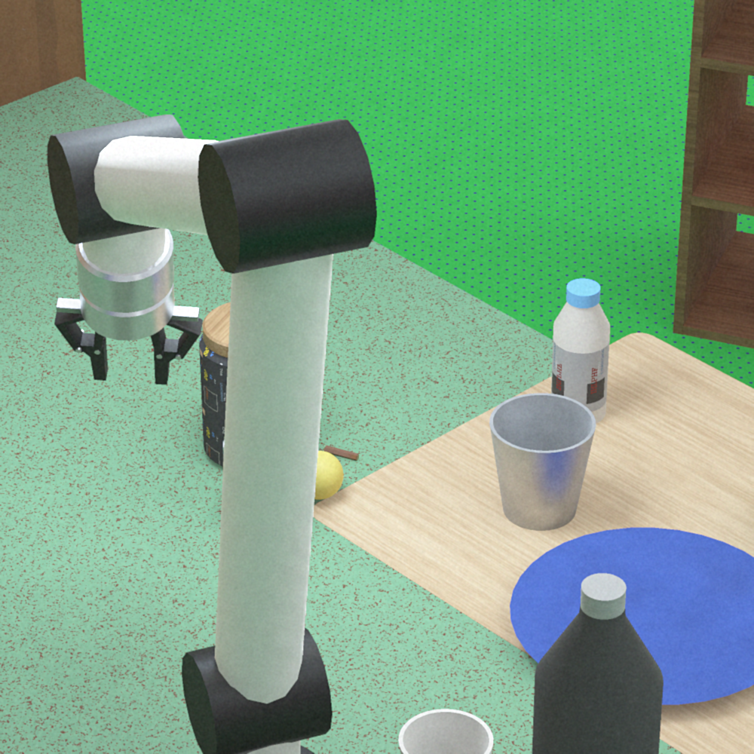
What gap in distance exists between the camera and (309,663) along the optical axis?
83.24 inches

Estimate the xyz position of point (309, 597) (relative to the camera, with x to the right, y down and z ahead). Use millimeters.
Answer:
(-57, 185, 2432)

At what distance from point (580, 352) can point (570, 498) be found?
164 mm

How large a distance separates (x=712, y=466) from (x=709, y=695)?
0.340m

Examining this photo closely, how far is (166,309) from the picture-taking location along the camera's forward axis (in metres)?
2.230

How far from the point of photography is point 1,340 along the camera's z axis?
276.9 cm

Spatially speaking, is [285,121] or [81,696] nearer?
[81,696]

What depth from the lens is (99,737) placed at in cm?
228.2

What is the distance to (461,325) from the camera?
2.790 metres

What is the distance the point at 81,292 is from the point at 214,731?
0.363m

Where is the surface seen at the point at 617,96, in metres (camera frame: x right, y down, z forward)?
(0.397, -0.463, 4.777)

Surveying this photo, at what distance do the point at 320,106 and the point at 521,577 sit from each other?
2409mm

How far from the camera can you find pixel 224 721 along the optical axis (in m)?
2.091

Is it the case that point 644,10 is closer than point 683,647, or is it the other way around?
point 683,647

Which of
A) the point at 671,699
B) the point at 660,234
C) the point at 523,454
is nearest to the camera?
the point at 671,699

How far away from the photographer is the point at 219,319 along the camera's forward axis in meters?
2.546

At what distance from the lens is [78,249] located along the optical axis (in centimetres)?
219.5
